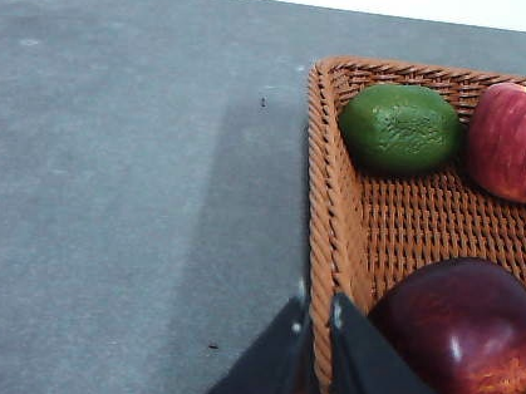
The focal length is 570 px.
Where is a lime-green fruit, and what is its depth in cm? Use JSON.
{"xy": [402, 131], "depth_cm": 34.6}
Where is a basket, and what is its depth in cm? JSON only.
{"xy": [377, 226], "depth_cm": 33.1}
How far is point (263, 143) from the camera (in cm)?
41.4
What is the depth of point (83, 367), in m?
0.24
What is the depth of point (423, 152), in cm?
35.2
